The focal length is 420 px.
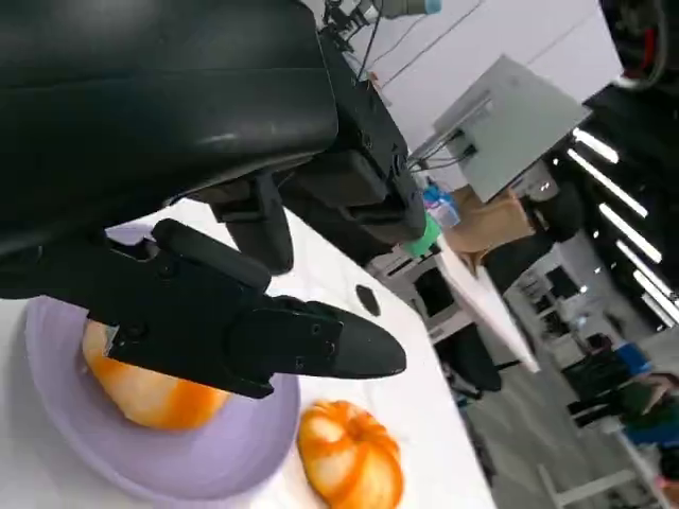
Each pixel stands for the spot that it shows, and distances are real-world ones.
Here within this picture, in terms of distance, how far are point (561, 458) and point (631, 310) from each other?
2.216m

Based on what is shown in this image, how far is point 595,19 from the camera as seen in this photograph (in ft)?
6.322

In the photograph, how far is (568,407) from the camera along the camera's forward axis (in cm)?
501.9

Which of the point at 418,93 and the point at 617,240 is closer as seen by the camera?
the point at 418,93

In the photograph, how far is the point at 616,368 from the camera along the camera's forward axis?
483.0 centimetres

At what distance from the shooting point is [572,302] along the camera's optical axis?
524.7cm

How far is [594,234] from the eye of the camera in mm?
5190

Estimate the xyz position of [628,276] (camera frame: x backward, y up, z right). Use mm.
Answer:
(-4987, -244, 3417)

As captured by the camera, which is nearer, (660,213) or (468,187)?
(468,187)

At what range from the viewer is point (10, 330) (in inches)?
8.75

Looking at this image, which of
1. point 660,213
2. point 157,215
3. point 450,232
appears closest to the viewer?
point 157,215

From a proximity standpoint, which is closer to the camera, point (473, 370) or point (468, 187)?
point (468, 187)

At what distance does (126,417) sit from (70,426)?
0.049 meters

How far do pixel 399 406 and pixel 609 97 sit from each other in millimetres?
5256

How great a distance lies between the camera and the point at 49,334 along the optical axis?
0.734 feet

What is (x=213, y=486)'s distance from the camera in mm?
247

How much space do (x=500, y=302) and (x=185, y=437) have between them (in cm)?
133.7

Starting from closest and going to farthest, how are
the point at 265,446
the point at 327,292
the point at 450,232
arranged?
the point at 265,446
the point at 327,292
the point at 450,232

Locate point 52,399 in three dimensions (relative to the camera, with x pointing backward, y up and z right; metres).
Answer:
(-0.195, -0.068, -0.138)

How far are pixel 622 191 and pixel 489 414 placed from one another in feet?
11.127

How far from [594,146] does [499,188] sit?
452.1 cm

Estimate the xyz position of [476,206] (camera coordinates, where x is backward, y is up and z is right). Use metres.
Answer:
(-1.291, 0.155, 0.407)

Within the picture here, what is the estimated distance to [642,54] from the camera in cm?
367.4
